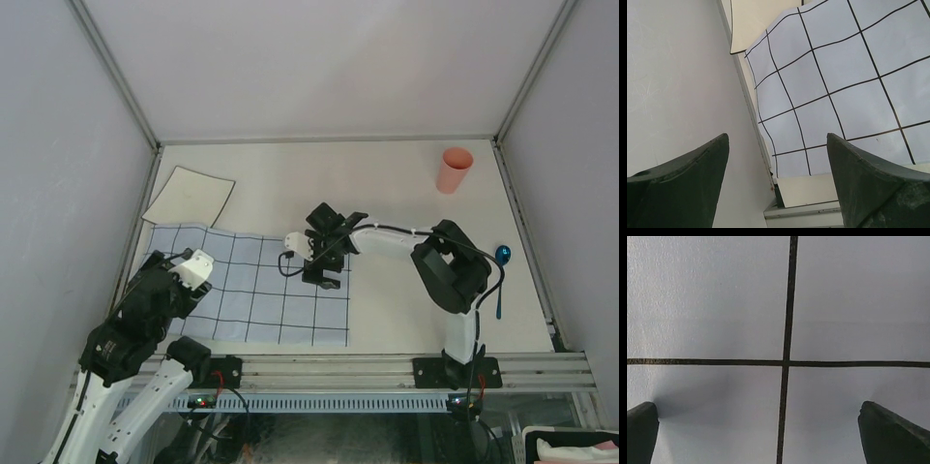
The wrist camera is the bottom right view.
If the hand keeps moving straight where it points, how far until the fingertips are level with the cloth near (741, 274) (m)? Return JSON.
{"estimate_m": 0.025}
How far left or right should I steer the arm to line up with the cloth near (741, 274) (m)? Return JSON. Count right as positive.
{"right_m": -0.005}
